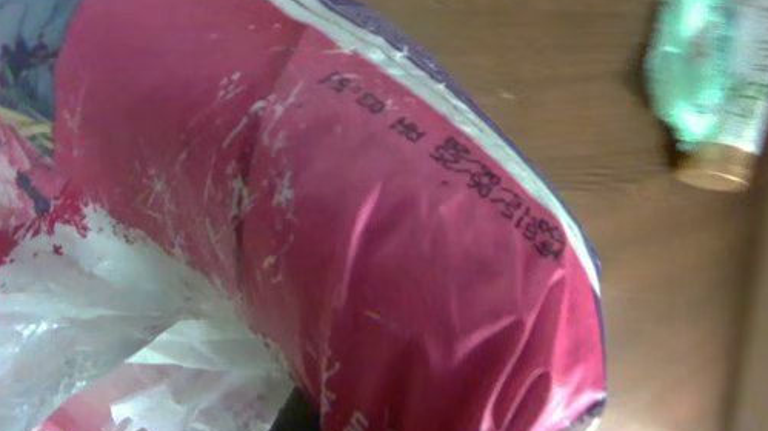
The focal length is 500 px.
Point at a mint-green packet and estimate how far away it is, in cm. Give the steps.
Location: (690, 51)
Edges: (647, 54), (730, 60)
Size in the image = √((730 - 647)² + (60 - 54)²) = 83 px
Actual size ≈ 5.9 cm
Depth = focal length · actual size / size in the image = 500 · 5.9 / 83 = 35.5 cm
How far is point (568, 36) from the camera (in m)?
0.325
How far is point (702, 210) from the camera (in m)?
0.456
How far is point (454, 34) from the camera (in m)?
0.279
